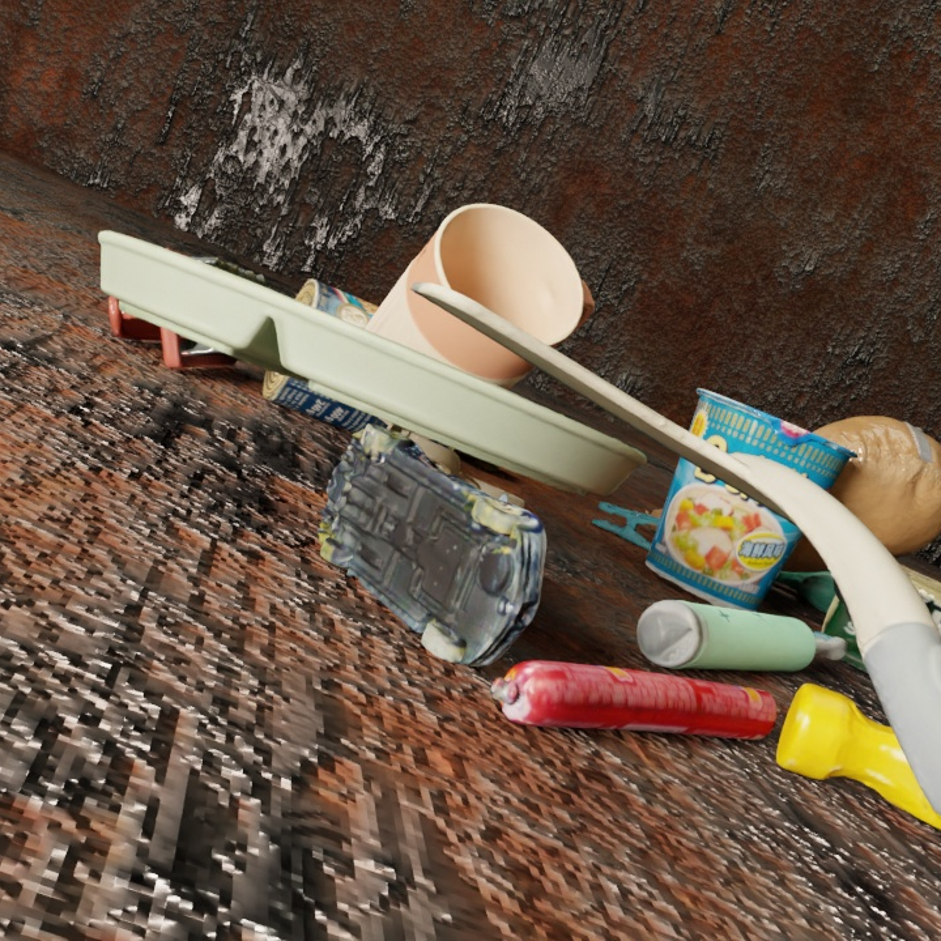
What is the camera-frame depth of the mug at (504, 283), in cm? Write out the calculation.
Edges: (537, 222), (432, 357)
Actual span parallel to the image plane ≈ 9.0 cm
Span in the image = √((537 − 432)² + (357 − 222)²) = 171 px
Focal length ≈ 1200 px
Depth = focal length × actual span ÷ span in the image = 1200 × 9.0 ÷ 171 = 63.2 cm
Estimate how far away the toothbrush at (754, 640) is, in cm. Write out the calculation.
Edges: (636, 635), (845, 641)
Actual span parallel to the image plane ≈ 9.5 cm
Span in the image = √((845 − 636)² + (641 − 635)²) = 209 px
Depth = focal length × actual span ÷ span in the image = 1200 × 9.5 ÷ 209 = 54.5 cm
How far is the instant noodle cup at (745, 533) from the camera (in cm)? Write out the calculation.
Edges: (777, 418), (700, 598)
Actual span parallel to the image plane ≈ 11.4 cm
Span in the image = √((777 − 700)² + (598 − 418)²) = 196 px
Depth = focal length × actual span ÷ span in the image = 1200 × 11.4 ÷ 196 = 69.8 cm
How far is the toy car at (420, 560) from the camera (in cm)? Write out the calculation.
Edges: (326, 487), (534, 614)
Actual span parallel to the image plane ≈ 7.6 cm
Span in the image = √((534 − 326)² + (614 − 487)²) = 244 px
Depth = focal length × actual span ÷ span in the image = 1200 × 7.6 ÷ 244 = 37.4 cm
